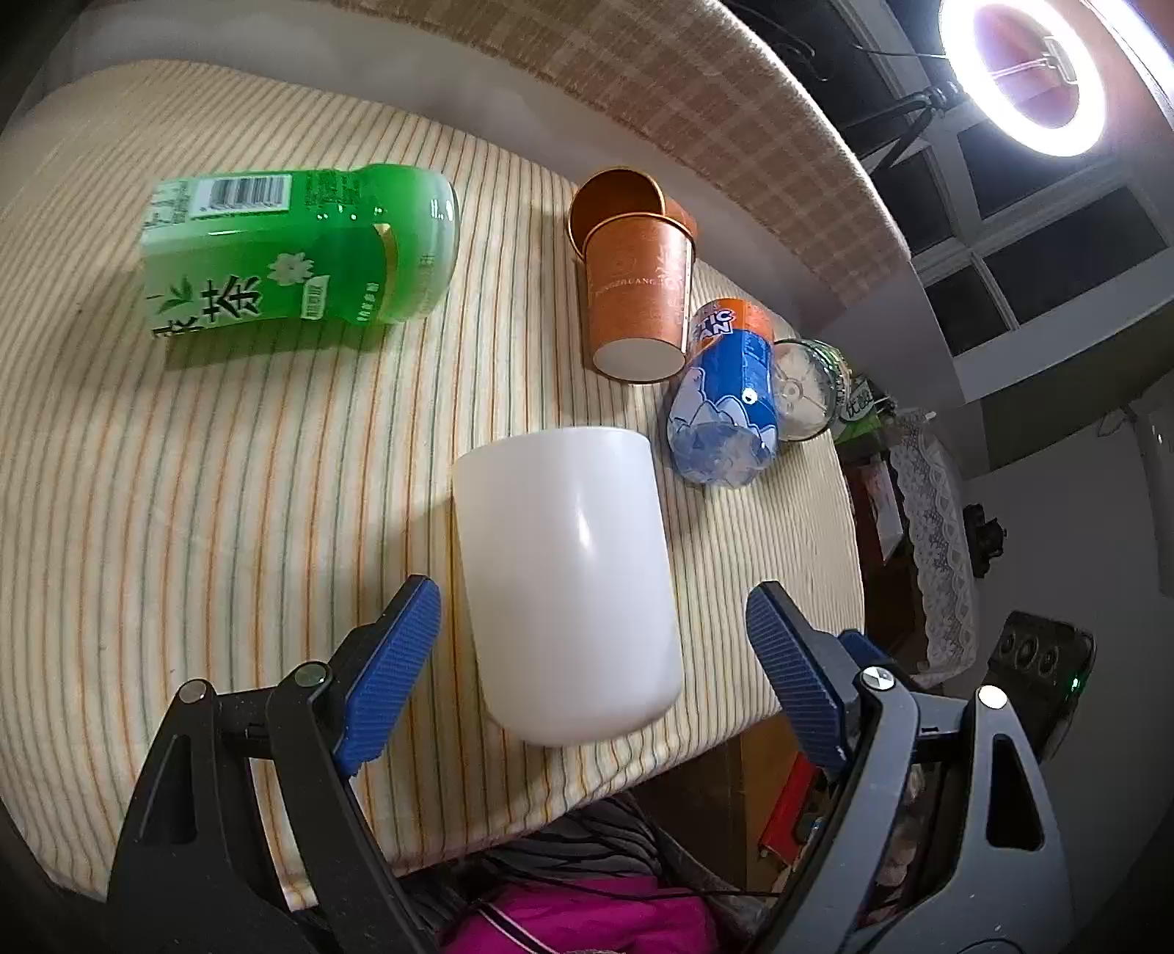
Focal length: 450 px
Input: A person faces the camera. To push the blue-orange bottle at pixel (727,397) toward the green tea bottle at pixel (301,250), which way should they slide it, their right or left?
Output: Right.
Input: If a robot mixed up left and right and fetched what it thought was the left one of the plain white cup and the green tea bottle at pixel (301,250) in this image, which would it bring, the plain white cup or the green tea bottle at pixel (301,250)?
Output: The plain white cup.
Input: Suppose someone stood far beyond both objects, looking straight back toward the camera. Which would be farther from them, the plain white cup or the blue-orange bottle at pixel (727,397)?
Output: The plain white cup.
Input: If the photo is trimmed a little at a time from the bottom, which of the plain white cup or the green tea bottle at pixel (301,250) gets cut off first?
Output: The plain white cup.
